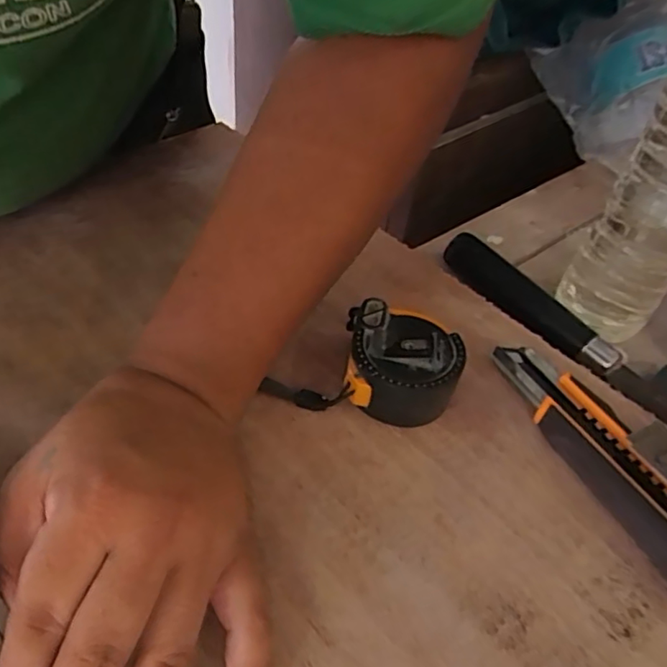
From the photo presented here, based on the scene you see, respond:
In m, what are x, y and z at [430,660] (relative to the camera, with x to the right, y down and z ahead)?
(0.037, 0.130, 0.218)

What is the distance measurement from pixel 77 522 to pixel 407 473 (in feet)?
0.52

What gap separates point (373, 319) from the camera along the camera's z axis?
30.3 cm

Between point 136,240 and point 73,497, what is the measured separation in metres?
0.25

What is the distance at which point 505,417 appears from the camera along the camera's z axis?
0.31m

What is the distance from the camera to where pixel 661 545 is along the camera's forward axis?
258 millimetres

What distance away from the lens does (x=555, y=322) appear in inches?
14.20

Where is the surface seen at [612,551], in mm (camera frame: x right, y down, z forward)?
(123, 99, 261)

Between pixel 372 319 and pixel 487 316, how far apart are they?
0.10 m

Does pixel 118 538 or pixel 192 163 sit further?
pixel 192 163

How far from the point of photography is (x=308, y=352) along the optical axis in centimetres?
32.7

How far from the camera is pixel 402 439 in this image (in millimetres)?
293

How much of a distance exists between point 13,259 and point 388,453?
0.27 metres

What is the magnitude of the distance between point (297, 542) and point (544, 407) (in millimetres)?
145

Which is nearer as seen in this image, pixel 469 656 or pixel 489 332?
pixel 469 656

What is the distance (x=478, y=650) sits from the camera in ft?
0.74

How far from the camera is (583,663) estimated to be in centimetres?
22.6

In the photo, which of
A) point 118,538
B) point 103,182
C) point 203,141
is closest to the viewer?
point 118,538

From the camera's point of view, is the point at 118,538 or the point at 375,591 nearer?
the point at 118,538

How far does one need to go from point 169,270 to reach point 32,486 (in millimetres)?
196

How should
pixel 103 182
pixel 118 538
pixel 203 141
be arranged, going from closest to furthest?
1. pixel 118 538
2. pixel 103 182
3. pixel 203 141

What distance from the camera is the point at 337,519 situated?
10.11 inches

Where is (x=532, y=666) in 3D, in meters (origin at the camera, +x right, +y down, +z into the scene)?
(0.078, 0.133, 0.223)
